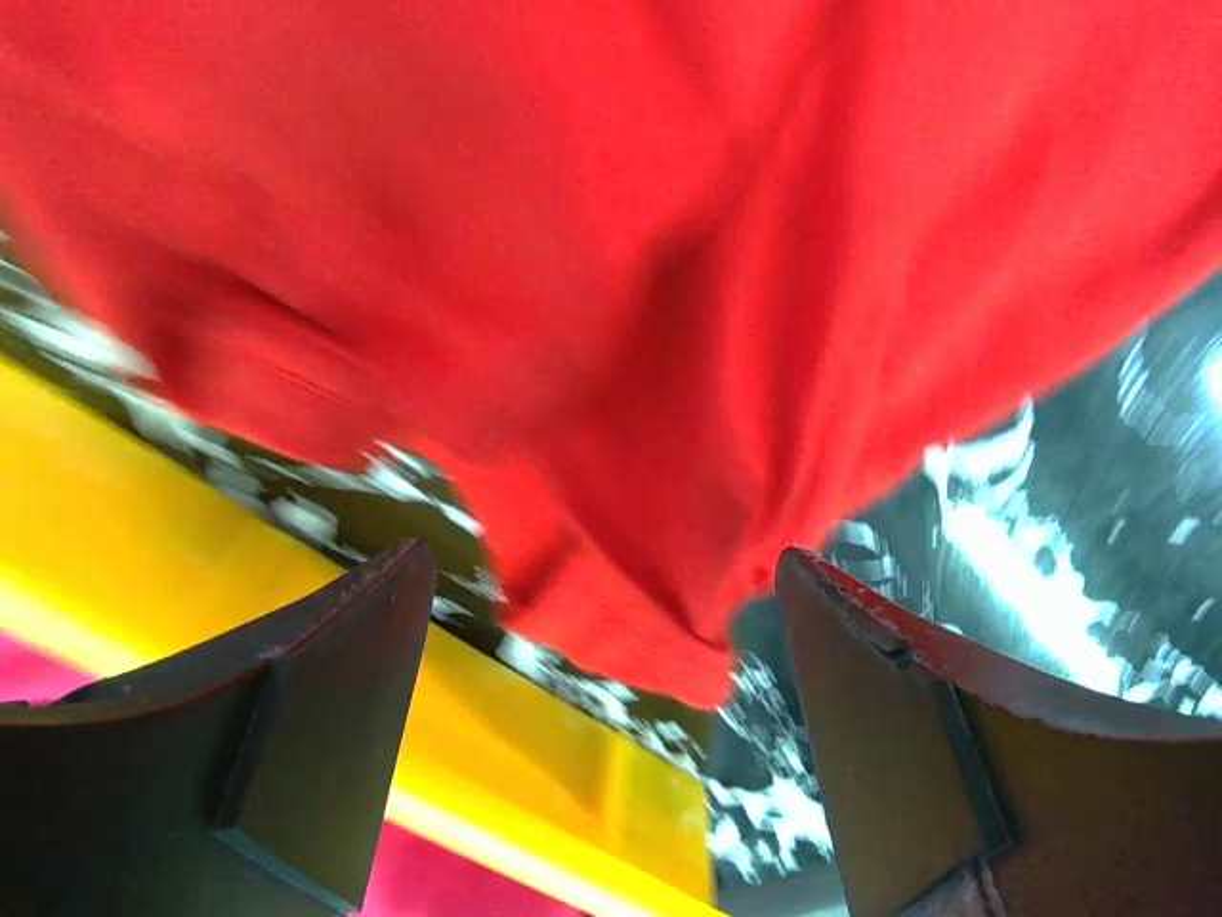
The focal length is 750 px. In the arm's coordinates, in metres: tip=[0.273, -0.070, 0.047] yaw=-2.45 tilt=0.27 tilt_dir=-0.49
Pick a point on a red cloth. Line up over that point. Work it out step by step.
Red cloth: pixel (669, 262)
Where the gripper would land: (620, 467)
Offset right in the image: about 0.008 m
Offset up in the image: about 0.049 m
Image right, in the arm's axes = (cos(yaw), sin(yaw)) = (cos(-2.45), sin(-2.45)) = (-0.770, -0.638)
Image up, in the arm's axes = (-sin(yaw), cos(yaw)) = (0.638, -0.770)
Move = offset right * image right + offset up * image up = 0.008 * (-0.770, -0.638) + 0.049 * (0.638, -0.770) = (0.025, -0.043) m
Goal = tip + move = (0.273, -0.070) + (0.025, -0.043) = (0.298, -0.113) m
Length of the move = sqrt(0.025^2 + (-0.043)^2) = 0.050 m
Lined up before the move (within 0.02 m)? 0.050 >= 0.02, so no
